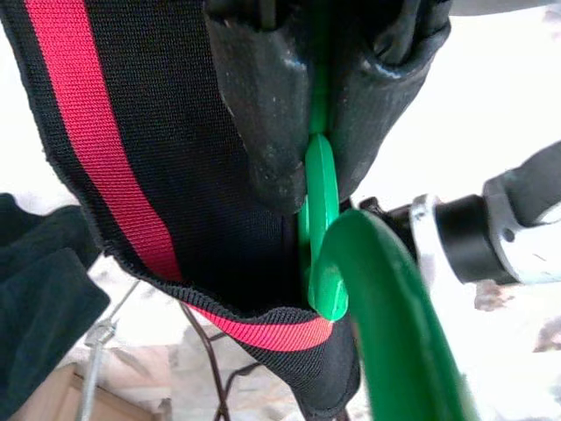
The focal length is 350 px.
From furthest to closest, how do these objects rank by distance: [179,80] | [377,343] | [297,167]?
1. [179,80]
2. [297,167]
3. [377,343]

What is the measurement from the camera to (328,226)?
0.063 m

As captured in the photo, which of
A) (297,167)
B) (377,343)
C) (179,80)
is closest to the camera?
(377,343)

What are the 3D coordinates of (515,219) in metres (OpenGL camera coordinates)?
(0.132, -0.003, -0.194)

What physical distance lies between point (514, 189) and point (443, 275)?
0.064m

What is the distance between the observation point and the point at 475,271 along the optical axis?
21.1 cm

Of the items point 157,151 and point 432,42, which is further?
point 157,151

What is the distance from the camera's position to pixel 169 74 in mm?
97

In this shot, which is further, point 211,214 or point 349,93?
point 211,214

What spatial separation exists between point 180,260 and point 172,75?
2.18 inches

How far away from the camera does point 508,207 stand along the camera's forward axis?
7.82 inches

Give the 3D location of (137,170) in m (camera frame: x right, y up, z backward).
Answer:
(-0.043, 0.013, -0.103)

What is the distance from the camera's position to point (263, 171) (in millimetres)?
73

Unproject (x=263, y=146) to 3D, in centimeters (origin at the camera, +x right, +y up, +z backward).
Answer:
(-0.3, 1.2, -6.5)

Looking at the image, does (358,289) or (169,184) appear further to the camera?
(169,184)

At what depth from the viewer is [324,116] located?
0.208 feet

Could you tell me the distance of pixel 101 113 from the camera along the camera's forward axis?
9.7 cm

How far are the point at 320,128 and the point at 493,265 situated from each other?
19.1 centimetres

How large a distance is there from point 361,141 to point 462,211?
179mm

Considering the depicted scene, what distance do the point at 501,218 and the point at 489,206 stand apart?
0.011m

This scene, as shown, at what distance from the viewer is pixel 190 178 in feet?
0.350

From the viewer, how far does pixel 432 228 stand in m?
0.217
